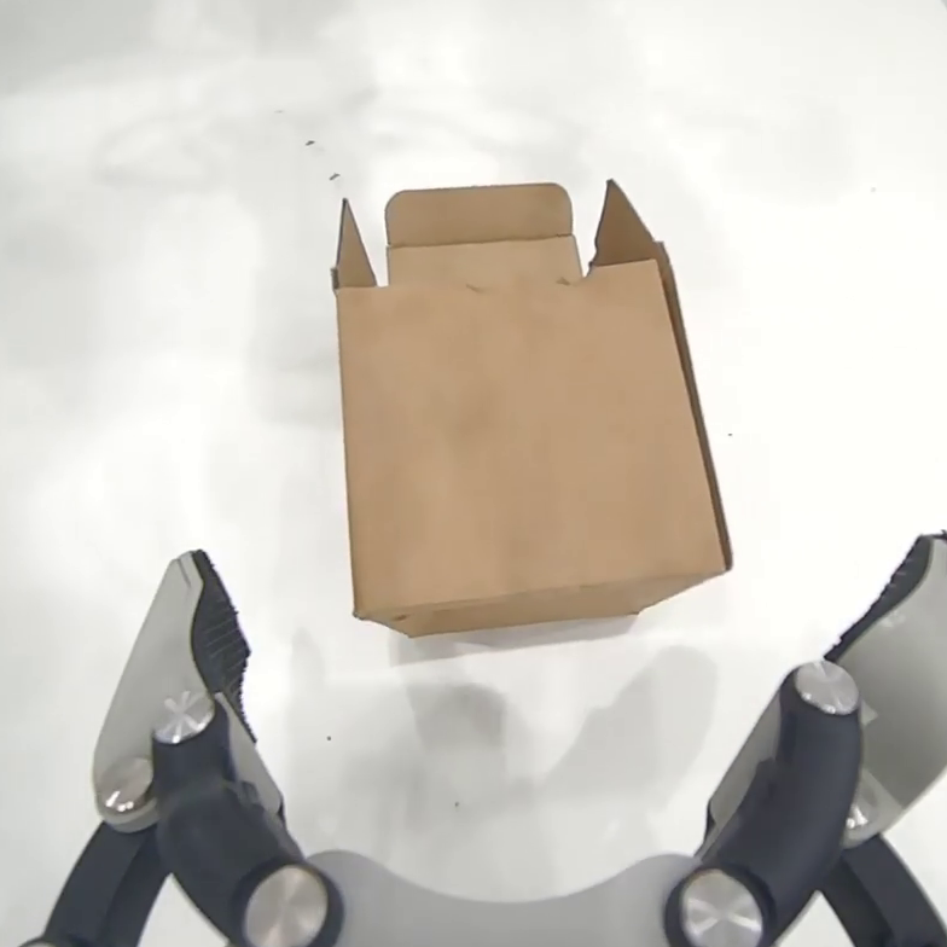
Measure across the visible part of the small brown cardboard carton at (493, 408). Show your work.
Physical span ~ 8.0 cm
Edges: (344, 418), (696, 395)
Span in pixels = sqrt((696 - 344)**2 + (418 - 395)**2) = 353 px
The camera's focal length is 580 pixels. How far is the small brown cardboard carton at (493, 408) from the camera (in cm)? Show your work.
Distance from the camera = focal length * physical span / span in pixels = 580 * 8.0 / 353 = 13.1 cm
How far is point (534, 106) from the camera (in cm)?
26.5
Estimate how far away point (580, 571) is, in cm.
12.1
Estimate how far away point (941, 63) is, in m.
0.282
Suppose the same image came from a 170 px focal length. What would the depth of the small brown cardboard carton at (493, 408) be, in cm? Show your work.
Distance from the camera = focal length * physical span / span in pixels = 170 * 8.0 / 353 = 3.9 cm
